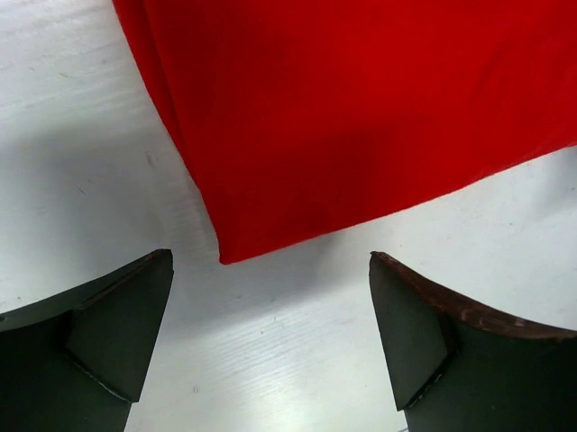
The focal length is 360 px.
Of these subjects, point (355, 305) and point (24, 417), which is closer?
point (24, 417)

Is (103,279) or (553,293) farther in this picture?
(553,293)

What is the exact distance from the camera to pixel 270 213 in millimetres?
145

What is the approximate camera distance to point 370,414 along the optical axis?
30.9 centimetres

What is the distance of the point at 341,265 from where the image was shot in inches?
7.56

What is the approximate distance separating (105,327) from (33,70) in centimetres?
7.9

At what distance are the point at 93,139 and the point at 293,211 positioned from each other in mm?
78

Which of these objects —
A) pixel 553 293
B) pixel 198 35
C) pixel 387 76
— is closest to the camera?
pixel 198 35

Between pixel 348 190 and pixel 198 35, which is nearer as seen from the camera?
pixel 198 35

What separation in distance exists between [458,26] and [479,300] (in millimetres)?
201

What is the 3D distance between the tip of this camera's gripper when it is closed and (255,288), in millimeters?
38

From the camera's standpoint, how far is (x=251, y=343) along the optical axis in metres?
0.205

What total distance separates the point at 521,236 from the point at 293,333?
162 mm

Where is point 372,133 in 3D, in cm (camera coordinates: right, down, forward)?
(3.6, -3.4, 14.0)

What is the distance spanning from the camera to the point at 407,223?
19.0cm

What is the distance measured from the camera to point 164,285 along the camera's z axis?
0.464ft

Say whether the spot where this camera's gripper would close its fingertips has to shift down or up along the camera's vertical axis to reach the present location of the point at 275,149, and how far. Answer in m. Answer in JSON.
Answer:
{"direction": "up", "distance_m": 0.043}

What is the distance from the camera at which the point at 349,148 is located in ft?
0.461

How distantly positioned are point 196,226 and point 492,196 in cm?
16.5

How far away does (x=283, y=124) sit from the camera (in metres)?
0.127

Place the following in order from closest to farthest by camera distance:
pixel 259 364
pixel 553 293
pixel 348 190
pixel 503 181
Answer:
pixel 348 190 < pixel 503 181 < pixel 259 364 < pixel 553 293

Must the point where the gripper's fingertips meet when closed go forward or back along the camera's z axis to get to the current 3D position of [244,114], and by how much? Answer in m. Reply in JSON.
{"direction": "back", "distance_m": 0.028}

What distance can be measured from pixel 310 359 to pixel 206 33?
0.201 metres

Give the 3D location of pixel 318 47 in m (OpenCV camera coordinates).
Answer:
(0.012, -0.057, 0.116)

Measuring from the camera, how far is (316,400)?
266mm

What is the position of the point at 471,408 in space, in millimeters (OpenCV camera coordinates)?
(38, 38, 71)

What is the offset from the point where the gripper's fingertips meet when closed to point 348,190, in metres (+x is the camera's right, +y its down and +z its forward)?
(0.034, -0.029, 0.001)
